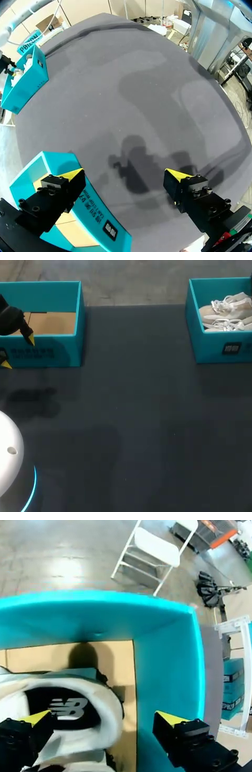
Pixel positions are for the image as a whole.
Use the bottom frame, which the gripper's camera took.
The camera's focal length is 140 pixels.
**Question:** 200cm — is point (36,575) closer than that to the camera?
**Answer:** Yes

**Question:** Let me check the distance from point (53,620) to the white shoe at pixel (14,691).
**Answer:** Approx. 7.4cm

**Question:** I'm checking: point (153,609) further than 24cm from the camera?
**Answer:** No

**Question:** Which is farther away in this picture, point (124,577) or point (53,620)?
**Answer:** Point (124,577)

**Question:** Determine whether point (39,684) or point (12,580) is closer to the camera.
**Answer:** Point (39,684)

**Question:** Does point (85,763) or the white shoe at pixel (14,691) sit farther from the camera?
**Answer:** Point (85,763)

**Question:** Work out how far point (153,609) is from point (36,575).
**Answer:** Approx. 125.7cm

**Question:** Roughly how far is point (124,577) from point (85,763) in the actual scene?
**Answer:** Approx. 135.0cm

